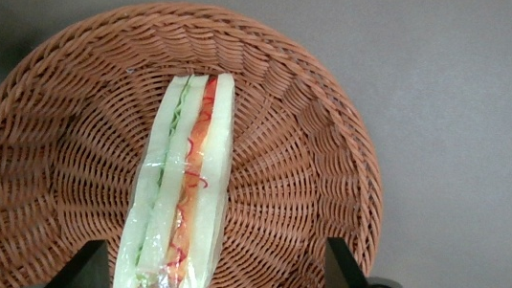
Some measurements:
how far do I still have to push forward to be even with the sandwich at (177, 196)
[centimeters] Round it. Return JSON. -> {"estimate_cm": 5}
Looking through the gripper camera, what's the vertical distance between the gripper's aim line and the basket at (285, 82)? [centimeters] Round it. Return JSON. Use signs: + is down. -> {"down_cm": -6}
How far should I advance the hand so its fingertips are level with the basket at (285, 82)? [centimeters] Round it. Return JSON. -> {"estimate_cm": 11}
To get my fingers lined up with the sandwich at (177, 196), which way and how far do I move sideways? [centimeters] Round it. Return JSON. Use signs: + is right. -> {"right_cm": -4}
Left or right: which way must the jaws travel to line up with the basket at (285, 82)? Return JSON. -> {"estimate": "right"}
